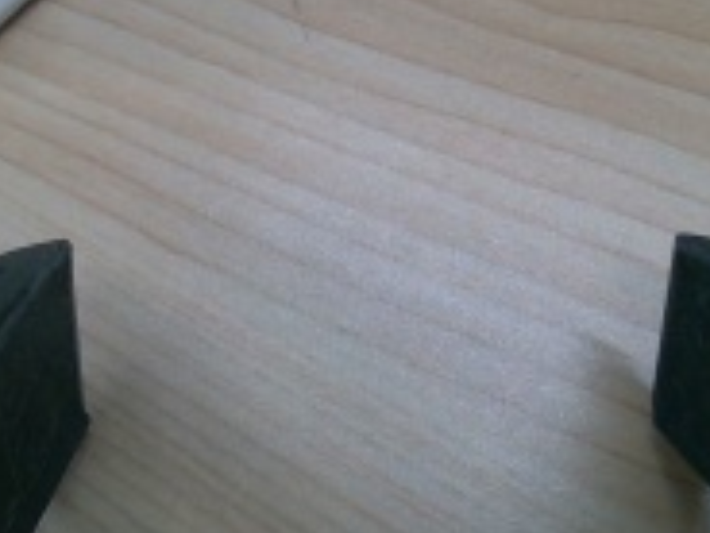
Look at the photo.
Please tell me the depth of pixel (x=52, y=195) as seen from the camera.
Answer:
0.117 m.
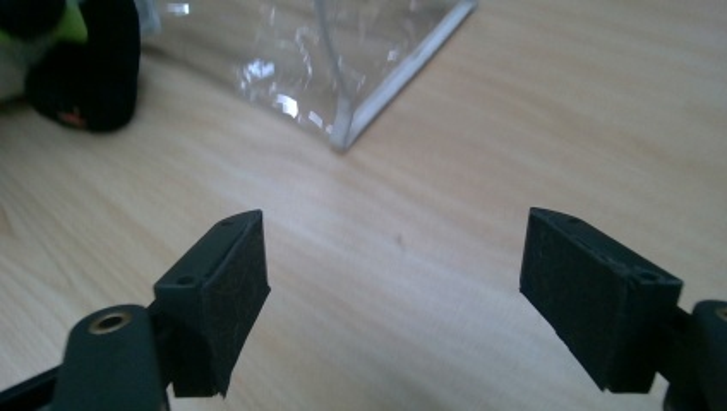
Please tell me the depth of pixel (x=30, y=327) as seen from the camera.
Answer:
0.149 m.
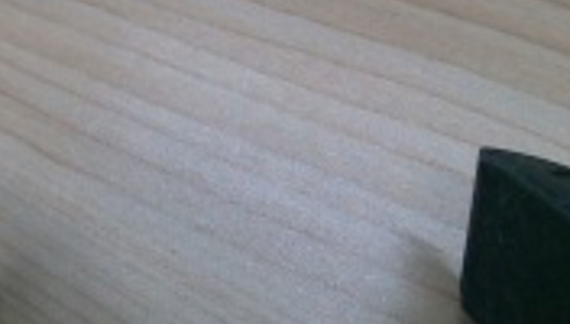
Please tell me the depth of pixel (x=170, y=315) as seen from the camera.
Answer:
0.103 m.
